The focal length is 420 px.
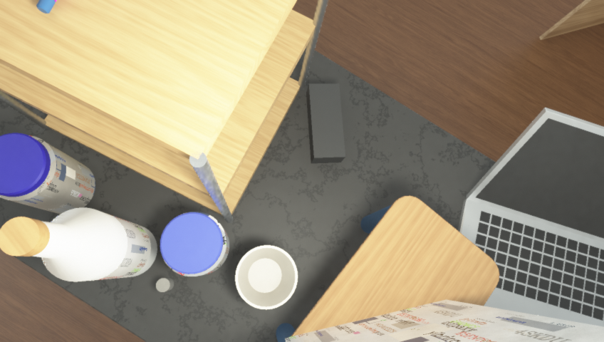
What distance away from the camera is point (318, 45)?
5.203 feet

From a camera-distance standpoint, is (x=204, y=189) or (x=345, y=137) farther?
(x=345, y=137)

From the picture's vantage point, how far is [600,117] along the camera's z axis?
1.653 m

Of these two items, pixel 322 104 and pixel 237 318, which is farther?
pixel 322 104

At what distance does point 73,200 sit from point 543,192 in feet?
2.235

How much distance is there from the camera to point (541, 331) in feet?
0.940

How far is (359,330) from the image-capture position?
0.415m

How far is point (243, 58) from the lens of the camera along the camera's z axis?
0.301 meters

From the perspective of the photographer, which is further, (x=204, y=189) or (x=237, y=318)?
(x=237, y=318)

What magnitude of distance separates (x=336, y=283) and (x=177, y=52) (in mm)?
310

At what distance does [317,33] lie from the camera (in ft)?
1.733

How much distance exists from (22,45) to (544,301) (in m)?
0.738

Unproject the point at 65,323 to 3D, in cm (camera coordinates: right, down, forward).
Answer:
(-72.4, 46.8, 128.0)

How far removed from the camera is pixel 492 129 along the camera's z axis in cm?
158.9

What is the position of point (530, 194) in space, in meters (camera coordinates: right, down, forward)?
(0.351, 0.037, 0.643)

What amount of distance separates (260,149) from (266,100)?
0.579 feet

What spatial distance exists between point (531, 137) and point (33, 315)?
1421mm

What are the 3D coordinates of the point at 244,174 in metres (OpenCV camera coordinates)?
(-0.088, 0.006, 0.640)

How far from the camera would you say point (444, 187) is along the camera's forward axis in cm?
69.0

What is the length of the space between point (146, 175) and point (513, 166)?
0.541 m

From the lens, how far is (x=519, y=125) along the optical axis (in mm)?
1605
